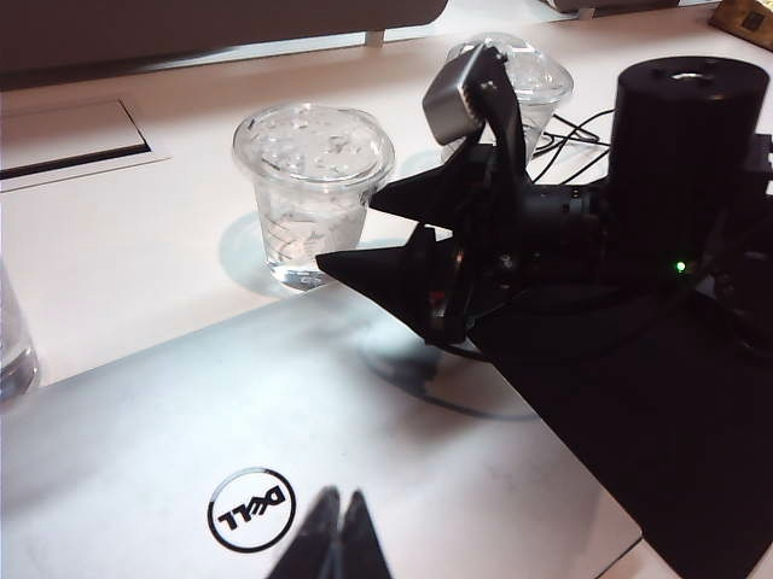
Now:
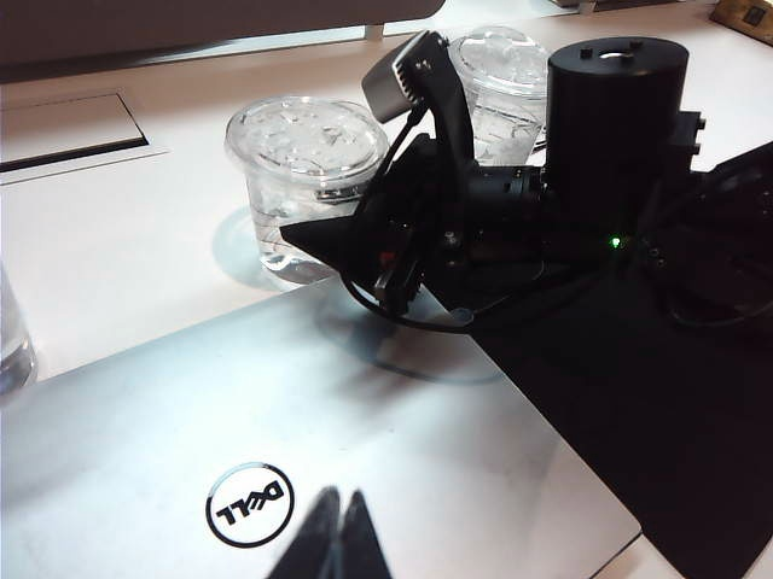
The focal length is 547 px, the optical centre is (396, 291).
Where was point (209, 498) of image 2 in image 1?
[211, 503]
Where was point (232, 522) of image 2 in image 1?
[233, 527]
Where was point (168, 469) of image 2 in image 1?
[170, 475]
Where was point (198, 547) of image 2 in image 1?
[199, 551]
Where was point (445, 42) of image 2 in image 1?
moved
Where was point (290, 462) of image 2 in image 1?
[292, 467]
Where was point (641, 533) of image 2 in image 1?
[642, 538]
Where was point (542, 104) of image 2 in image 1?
[540, 110]
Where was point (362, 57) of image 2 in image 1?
[366, 63]
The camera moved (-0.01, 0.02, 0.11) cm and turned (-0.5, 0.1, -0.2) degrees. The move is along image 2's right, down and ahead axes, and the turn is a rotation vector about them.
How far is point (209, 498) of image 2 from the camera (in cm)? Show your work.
In image 1: (211, 503)
Lens distortion: small
Corrected for the turn = (211, 503) rotated by (0.5, -0.1, 0.2) degrees = (210, 497)
Disparity in x = 210 − 209 = 1 px, too small to triangulate
Depth by eye ≈ 25.8 cm
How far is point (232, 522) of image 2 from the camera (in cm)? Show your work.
In image 1: (233, 527)
Lens distortion: small
Corrected for the turn = (233, 527) rotated by (0.5, -0.1, 0.2) degrees = (232, 521)
Disparity in y = 521 − 522 = -1 px, too small to triangulate
Depth by eye ≈ 25.2 cm
